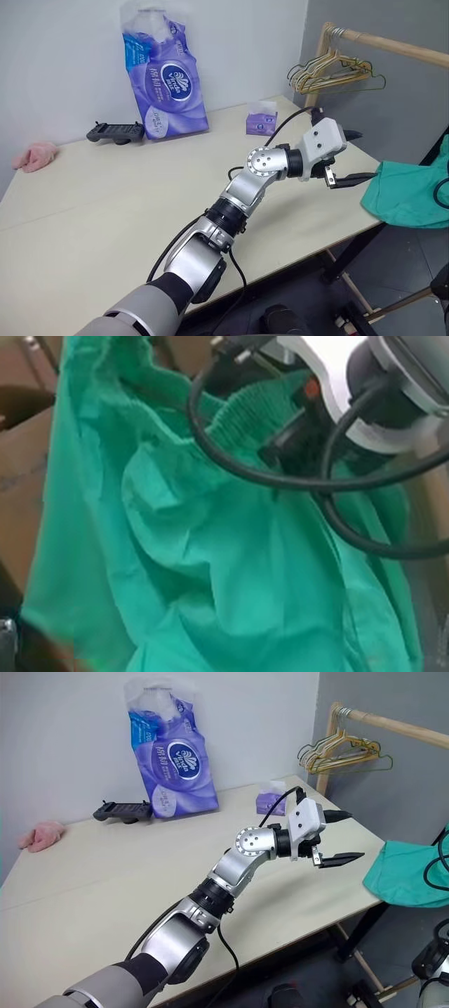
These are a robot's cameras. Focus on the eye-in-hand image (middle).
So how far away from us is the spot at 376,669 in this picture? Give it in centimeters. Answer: Roughly 34.3 cm.
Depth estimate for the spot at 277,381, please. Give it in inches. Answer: Roughly 13.6 in.
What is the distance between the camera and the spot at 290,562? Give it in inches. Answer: Roughly 15.0 in.
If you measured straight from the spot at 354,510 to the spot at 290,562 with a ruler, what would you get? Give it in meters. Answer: Roughly 0.060 m.
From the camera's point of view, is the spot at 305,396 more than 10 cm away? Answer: Yes.
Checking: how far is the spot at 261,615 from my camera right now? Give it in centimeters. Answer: Roughly 37.8 cm.
